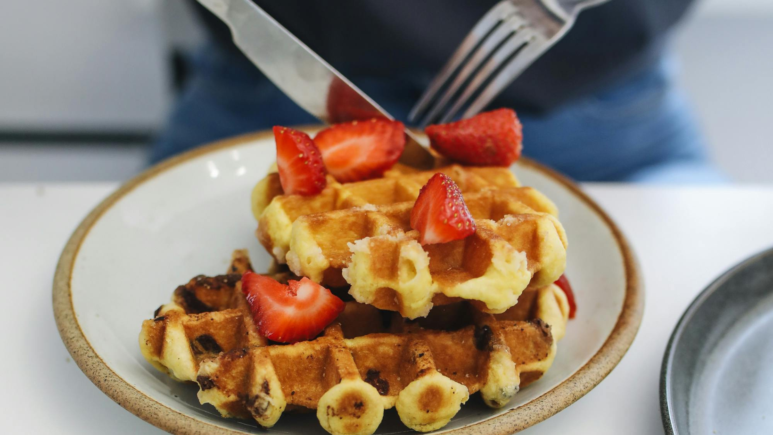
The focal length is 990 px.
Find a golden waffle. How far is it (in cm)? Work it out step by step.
Position in the image: (439, 263)
Opposite edges: (287, 259), (565, 247)
Size in the image = √((565 - 287)² + (259 - 247)²) = 278 px
Real size ≈ 8.8 cm
Depth = focal length · real size / size in the image = 990 · 8.8 / 278 = 31.3 cm
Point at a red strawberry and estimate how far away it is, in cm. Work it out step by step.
Position in the image: (289, 308)
Opposite edges: (242, 290), (337, 316)
Size in the image = √((337 - 242)² + (316 - 290)²) = 98 px
Real size ≈ 3.1 cm
Depth = focal length · real size / size in the image = 990 · 3.1 / 98 = 31.3 cm
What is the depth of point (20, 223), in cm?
41.9
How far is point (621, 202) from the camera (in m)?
0.47
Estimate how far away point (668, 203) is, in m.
0.47
